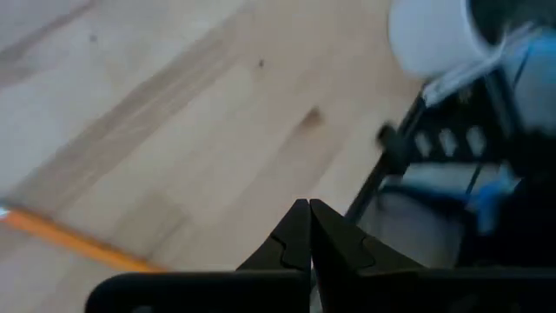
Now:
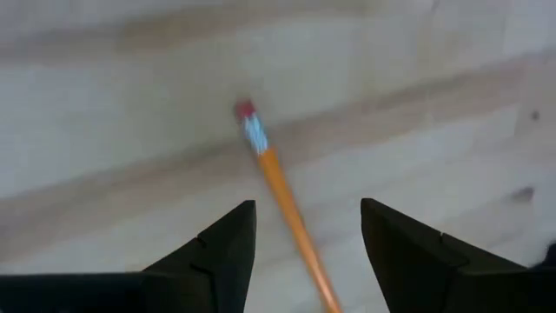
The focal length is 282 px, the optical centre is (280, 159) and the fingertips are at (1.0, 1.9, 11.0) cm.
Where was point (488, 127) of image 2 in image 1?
[229, 89]
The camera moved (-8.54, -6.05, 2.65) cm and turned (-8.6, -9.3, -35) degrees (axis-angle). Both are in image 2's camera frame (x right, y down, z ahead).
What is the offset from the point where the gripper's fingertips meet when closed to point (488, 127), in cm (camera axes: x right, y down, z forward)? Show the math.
In image 1: (229, 89)
Lens distortion: small
With the camera's turn undone = (229, 89) rotated by (8.6, 9.3, 35) degrees = (336, 41)
Shift in x = 336 - 488 = -152 px
Pixels from centre = 336 - 280 = 56 px
Depth = (focal length · move right - pixels from centre · move ahead) / shift = (282 · (-8.54) - 56 · 2.65) / (-152) = (-2408.28 - 148.4) / (-152) = -2556.68 / (-152) = 16.8 cm
Right of the camera ≈ 12.6 cm
Down from the camera ≈ -1.9 cm
Offset = (right, down, depth) - fingertips = (12.6, -1.9, 16.8) - (1.0, 1.9, 11.0) = (11.6, -3.8, 5.8) cm
Between the fingers? no
